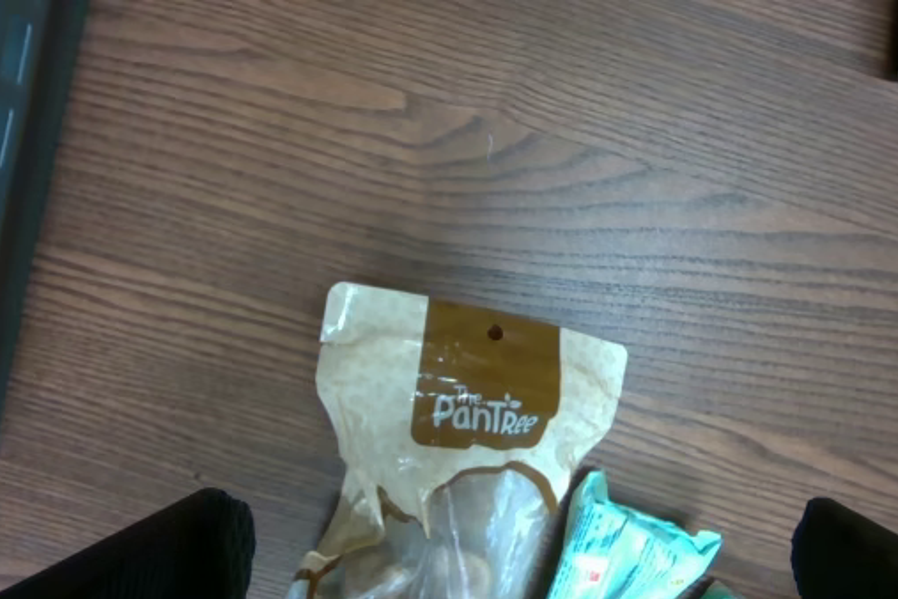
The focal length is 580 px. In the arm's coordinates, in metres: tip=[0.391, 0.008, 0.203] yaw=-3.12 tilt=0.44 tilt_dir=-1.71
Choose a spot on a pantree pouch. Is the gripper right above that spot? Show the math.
Pantree pouch: at (470, 392)
Spot straight below the gripper: (487, 390)
Gap right in the image ≈ -0.008 m
Gap up in the image ≈ -0.001 m
Image right, in the arm's axes = (cos(yaw), sin(yaw)) = (cos(-3.12), sin(-3.12)) = (-1.000, -0.022)
Image up, in the arm's axes = (-sin(yaw), cos(yaw)) = (0.022, -1.000)
Move = gap right * image right + gap up * image up = -0.008 * (-1.000, -0.022) + (-0.001) * (0.022, -1.000) = (0.008, 0.001) m
New position = tip + move = (0.391, 0.008) + (0.008, 0.001) = (0.399, 0.009) m
Length of the move = sqrt(0.008^2 + 0.001^2) = 0.008 m
Lined up (within 0.02 m)? 0.008 < 0.02, so yes
